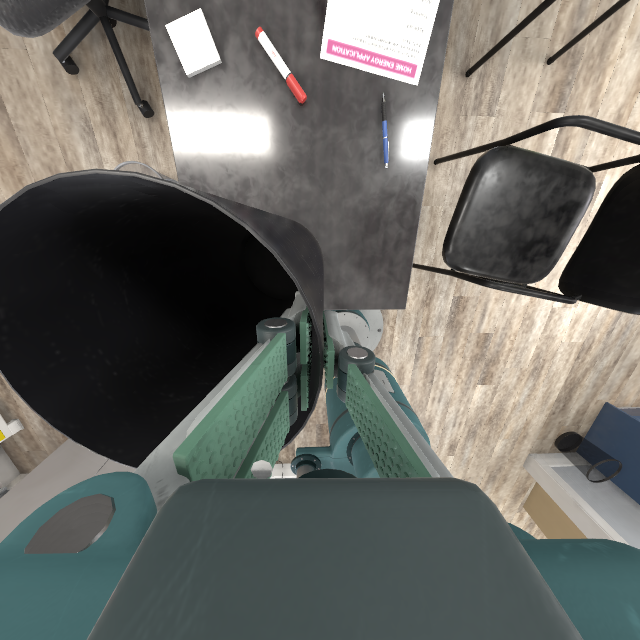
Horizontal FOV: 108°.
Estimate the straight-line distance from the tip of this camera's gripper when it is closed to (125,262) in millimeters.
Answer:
196

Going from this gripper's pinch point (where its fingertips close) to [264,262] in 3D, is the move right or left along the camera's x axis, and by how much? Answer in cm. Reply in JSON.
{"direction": "left", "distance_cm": 13.6}

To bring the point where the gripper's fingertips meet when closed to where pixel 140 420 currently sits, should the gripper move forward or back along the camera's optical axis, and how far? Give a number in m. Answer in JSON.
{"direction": "forward", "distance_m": 0.023}

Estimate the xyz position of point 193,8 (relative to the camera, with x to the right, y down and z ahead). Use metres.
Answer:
(-0.243, -0.598, 0.441)

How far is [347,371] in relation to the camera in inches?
4.69

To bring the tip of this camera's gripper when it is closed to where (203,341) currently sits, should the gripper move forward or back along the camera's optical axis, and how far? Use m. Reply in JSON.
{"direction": "forward", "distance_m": 0.145}

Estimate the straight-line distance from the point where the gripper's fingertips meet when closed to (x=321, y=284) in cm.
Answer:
8.1

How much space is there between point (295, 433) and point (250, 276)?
497 millimetres

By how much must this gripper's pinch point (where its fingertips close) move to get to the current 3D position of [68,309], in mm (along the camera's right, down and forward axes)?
(-191, -20, 1)

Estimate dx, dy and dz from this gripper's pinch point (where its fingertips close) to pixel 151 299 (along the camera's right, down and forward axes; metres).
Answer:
(-0.191, -0.036, 0.088)

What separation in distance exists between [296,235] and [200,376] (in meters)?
0.196

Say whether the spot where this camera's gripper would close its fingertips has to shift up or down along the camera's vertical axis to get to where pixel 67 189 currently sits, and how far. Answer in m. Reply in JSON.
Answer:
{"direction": "up", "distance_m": 0.077}

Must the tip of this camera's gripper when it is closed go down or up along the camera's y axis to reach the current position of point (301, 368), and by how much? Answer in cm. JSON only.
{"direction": "down", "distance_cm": 1.9}

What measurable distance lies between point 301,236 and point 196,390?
0.210 metres

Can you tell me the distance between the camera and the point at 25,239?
12.9 centimetres

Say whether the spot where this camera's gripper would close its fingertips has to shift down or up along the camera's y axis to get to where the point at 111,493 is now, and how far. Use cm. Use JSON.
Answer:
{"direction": "down", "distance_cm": 1.9}

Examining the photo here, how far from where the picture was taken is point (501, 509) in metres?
2.409

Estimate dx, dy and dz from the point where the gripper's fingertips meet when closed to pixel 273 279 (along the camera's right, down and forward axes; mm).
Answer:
(-117, -116, 414)

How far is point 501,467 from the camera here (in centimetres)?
215.7

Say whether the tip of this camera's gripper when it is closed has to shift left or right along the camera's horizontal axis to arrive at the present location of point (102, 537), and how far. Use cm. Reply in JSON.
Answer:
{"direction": "left", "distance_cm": 3.2}
